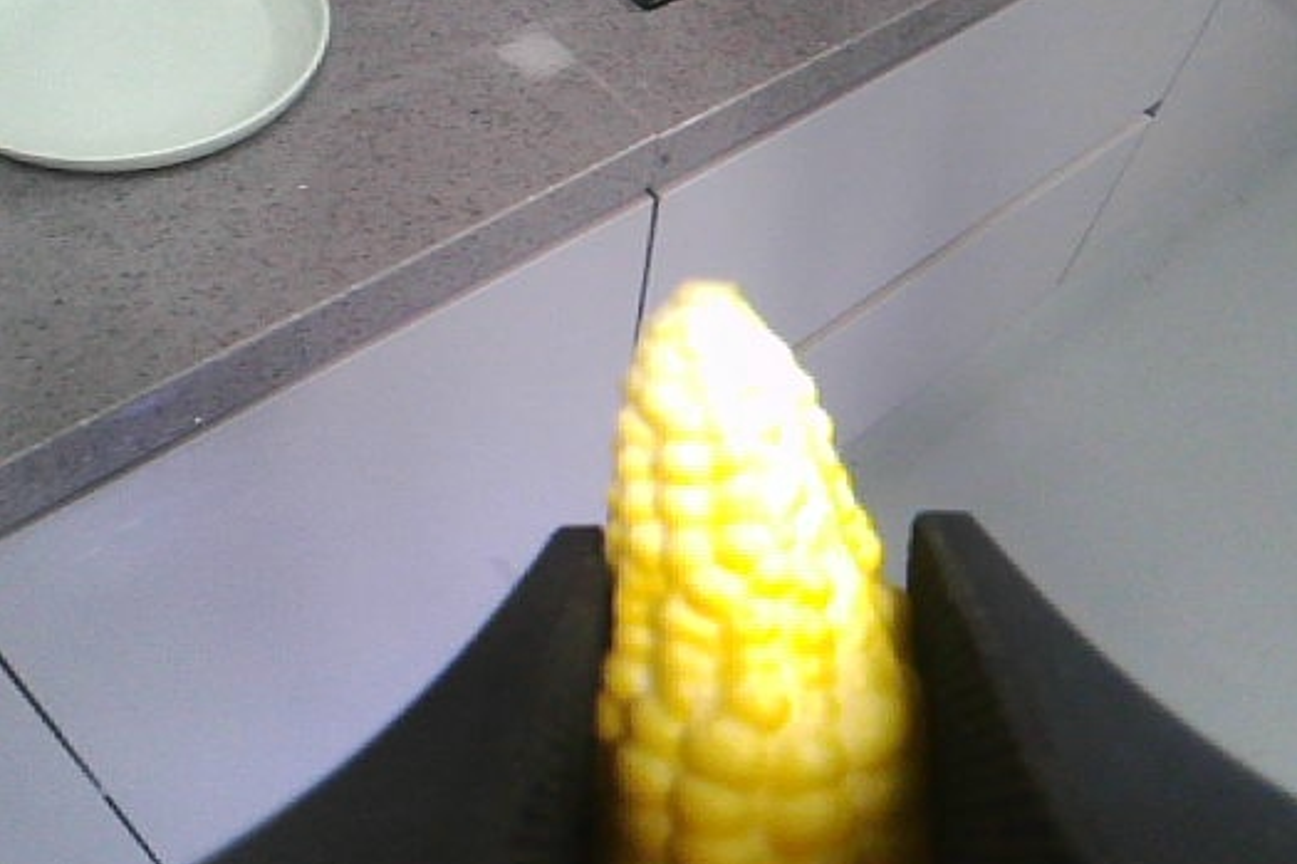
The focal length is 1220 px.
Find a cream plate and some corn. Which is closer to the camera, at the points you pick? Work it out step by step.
Cream plate: at (162, 30), depth ≈ 65.8 cm
Corn: at (763, 756), depth ≈ 8.5 cm
Compare the depths: 8.5 < 65.8
Closer: corn
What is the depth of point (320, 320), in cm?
58.1
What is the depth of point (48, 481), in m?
0.525
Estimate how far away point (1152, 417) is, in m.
1.710
